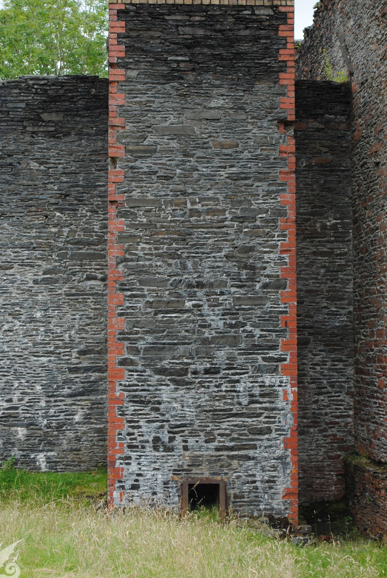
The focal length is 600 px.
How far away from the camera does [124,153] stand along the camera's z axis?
8.06 metres

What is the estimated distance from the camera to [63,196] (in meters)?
9.49

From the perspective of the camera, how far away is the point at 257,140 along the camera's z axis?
8162 mm

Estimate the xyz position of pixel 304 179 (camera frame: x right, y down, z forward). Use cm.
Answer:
(177, -175, 959)

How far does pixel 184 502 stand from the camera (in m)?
7.70

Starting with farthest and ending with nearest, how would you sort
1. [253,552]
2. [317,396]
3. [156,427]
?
[317,396] → [156,427] → [253,552]

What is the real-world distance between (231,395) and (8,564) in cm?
334

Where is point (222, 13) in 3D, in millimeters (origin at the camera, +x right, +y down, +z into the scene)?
(390, -3767, 8103)

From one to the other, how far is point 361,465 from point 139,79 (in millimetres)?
6235

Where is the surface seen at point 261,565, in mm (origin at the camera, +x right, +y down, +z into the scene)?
(659, 2661, 5950)

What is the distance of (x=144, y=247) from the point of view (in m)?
8.03

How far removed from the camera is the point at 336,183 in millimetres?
9570

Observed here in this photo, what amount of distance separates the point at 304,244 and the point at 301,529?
4.16m

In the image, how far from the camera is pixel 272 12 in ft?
26.6

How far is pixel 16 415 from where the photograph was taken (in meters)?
9.29

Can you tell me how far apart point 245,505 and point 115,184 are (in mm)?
4490

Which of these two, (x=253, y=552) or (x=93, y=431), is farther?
(x=93, y=431)

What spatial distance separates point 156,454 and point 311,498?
9.62 feet

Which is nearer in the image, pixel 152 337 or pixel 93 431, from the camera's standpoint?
pixel 152 337

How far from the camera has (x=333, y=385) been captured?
9.41 metres

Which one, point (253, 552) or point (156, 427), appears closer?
point (253, 552)

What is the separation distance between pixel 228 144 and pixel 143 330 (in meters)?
2.77

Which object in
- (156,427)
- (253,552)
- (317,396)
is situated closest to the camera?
(253,552)
